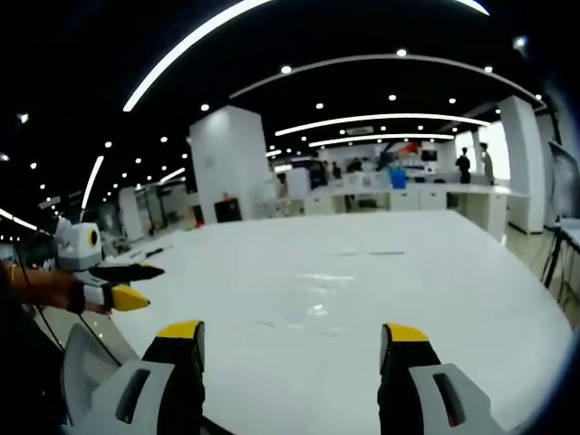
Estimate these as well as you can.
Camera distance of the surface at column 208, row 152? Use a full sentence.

The depth of the surface at column 208, row 152 is 9.2 feet.

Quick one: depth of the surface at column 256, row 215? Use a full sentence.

The range from the camera to the surface at column 256, row 215 is 10.4 feet.

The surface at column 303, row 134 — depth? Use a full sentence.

The z-distance from the camera to the surface at column 303, row 134 is 18.3 feet.

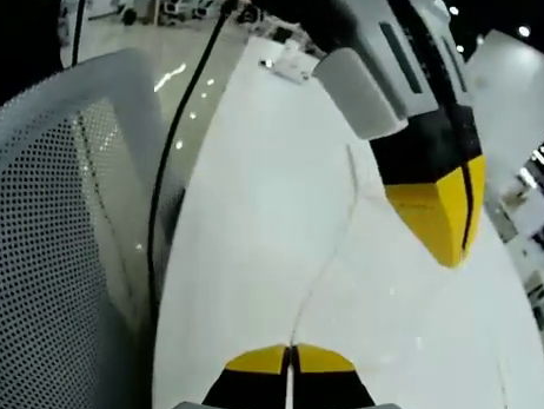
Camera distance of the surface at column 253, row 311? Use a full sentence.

The depth of the surface at column 253, row 311 is 0.7 feet.

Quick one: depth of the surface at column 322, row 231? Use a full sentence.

The range from the camera to the surface at column 322, row 231 is 1.0 feet.

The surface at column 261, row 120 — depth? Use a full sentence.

The z-distance from the camera to the surface at column 261, row 120 is 1.5 feet.

